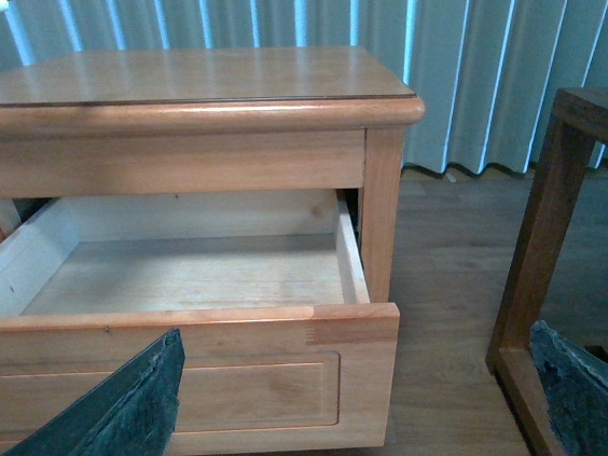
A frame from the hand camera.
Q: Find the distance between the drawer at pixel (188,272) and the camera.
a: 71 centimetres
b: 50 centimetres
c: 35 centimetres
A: b
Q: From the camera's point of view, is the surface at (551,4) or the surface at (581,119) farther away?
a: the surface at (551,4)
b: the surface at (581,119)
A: a
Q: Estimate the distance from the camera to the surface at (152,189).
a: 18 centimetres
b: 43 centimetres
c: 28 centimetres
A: b
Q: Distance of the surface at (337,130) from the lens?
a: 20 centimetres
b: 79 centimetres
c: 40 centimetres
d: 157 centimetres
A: c
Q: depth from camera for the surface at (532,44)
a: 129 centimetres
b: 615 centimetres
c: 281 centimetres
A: a
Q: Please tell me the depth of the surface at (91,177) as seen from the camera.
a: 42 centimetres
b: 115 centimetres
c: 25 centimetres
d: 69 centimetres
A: a
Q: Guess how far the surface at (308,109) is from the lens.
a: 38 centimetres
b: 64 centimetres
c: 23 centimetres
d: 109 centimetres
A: a
